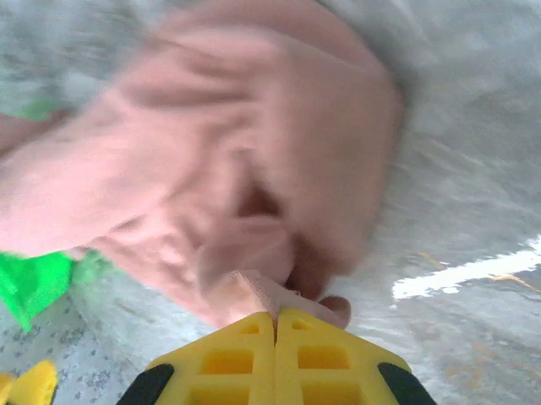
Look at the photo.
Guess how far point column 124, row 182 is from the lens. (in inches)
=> 7.9 inches
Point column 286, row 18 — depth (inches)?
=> 5.0 inches
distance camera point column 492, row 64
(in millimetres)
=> 103 millimetres
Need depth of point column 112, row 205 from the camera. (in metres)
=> 0.212 metres
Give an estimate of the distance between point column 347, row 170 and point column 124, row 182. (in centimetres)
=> 13.8 centimetres
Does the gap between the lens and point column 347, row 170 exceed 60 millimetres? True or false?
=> true
